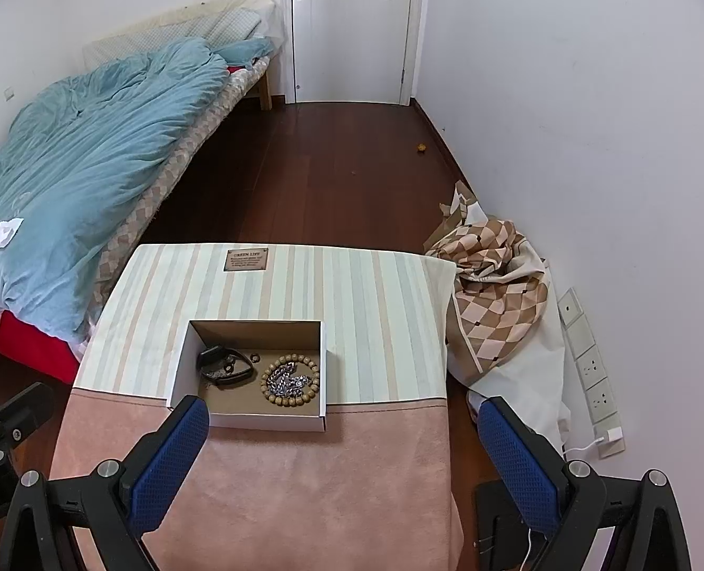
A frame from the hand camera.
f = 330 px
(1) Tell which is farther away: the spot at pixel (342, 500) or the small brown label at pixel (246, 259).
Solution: The small brown label at pixel (246, 259).
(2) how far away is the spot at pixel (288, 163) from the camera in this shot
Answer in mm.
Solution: 1571 mm.
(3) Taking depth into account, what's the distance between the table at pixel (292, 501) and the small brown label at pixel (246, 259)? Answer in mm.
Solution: 390 mm.
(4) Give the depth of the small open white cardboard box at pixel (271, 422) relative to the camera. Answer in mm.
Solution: 332 mm.
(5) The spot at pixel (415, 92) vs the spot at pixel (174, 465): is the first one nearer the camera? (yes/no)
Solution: No.
